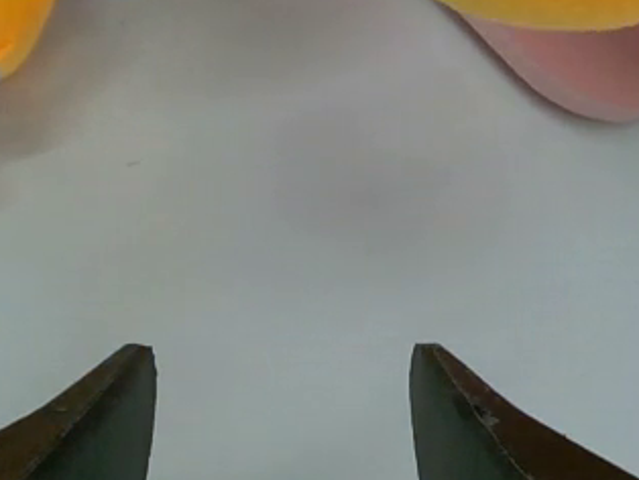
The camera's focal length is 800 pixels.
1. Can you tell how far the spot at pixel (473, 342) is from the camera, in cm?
Around 44.6 cm
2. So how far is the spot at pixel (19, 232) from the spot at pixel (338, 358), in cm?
Around 17.0 cm
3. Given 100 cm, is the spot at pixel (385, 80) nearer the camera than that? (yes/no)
Yes
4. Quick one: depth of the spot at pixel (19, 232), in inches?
Around 14.7 in
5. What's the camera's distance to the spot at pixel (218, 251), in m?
Around 0.409 m
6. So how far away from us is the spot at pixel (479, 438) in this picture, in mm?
Around 99 mm
